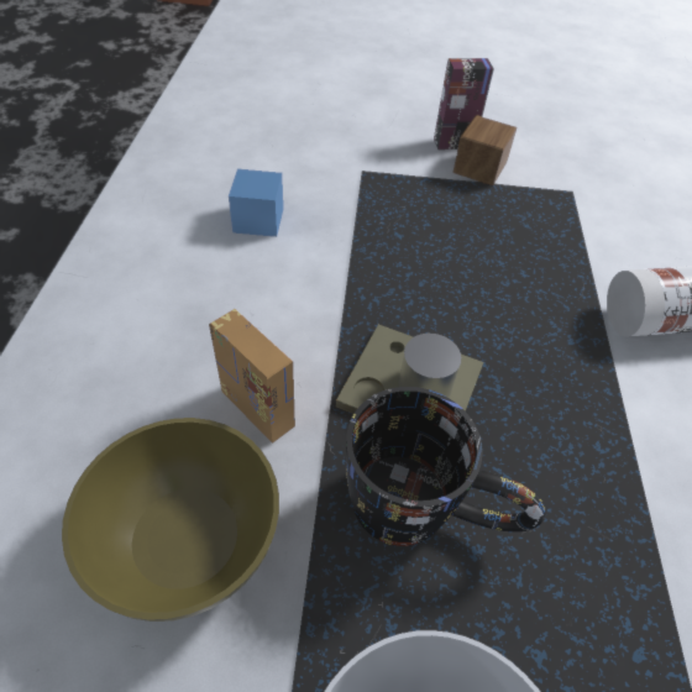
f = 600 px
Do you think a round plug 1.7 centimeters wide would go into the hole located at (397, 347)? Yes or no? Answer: No.
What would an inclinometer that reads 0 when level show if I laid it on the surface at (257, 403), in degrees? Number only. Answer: 90
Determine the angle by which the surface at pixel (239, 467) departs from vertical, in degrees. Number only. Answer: 31
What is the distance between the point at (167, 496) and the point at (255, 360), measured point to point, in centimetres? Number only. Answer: 10.0
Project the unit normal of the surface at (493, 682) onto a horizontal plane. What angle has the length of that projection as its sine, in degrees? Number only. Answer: 88
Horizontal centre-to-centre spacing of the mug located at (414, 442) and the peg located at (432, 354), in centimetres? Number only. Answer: 8.5
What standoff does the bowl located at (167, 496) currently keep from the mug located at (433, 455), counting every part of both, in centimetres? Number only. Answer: 3.8
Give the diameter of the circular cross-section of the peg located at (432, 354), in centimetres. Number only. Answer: 3.7
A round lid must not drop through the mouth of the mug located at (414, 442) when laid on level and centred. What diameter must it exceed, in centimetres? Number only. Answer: 6.6
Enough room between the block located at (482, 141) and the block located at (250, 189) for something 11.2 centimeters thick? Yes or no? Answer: Yes.
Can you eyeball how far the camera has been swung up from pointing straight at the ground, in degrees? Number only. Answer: 39
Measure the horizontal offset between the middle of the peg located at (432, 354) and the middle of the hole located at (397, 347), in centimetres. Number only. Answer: 3.7
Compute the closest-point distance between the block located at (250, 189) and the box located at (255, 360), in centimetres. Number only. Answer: 15.1
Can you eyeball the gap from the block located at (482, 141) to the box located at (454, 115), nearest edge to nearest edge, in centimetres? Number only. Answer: 0.5
